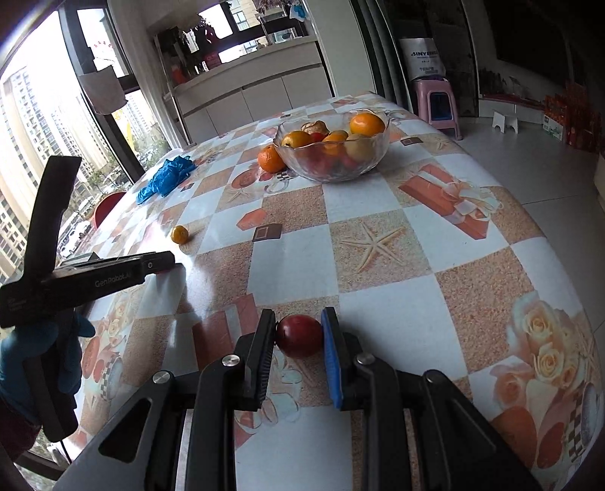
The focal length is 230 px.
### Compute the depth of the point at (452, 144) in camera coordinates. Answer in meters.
The point at (452, 144) sits about 0.208 meters away.

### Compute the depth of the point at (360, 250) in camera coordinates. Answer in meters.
The point at (360, 250) sits about 0.155 meters away.

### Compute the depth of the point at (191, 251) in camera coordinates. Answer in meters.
The point at (191, 251) sits about 0.218 meters away.

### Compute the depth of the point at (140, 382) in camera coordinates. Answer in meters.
The point at (140, 382) sits about 0.129 meters away.

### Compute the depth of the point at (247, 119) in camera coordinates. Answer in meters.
The point at (247, 119) sits about 1.399 meters away.

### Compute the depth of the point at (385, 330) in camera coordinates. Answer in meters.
The point at (385, 330) sits about 0.114 meters away.

